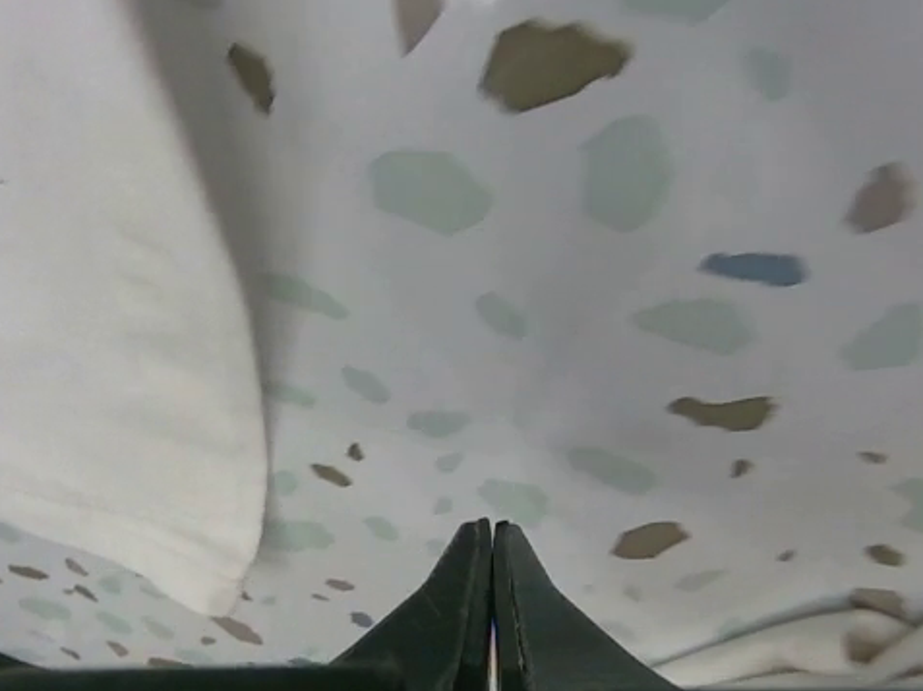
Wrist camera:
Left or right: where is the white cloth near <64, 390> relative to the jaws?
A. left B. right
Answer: A.
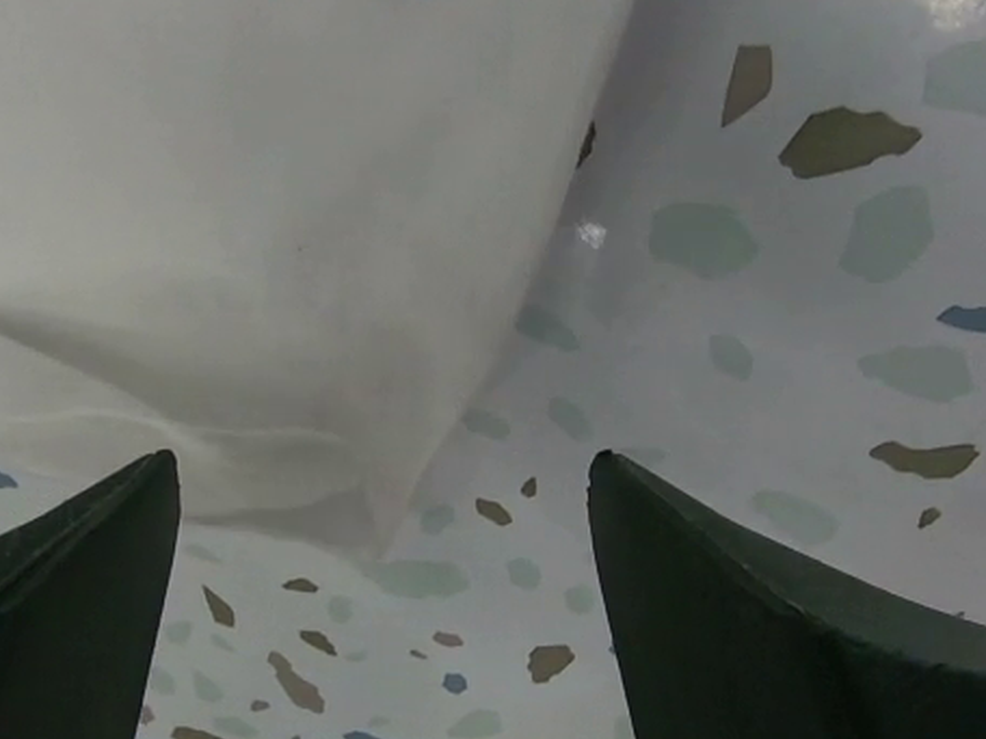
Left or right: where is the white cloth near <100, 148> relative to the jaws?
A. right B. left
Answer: B.
